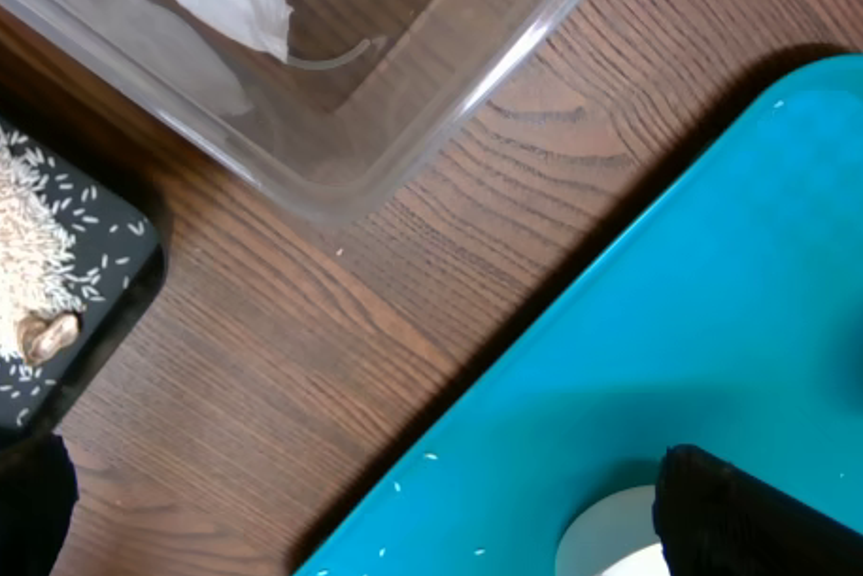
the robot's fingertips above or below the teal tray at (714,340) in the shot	Below.
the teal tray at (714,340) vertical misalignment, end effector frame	3.9 inches down.
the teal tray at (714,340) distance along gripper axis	7.1 inches.
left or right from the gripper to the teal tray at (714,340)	Right.
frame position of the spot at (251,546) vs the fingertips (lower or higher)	Lower.
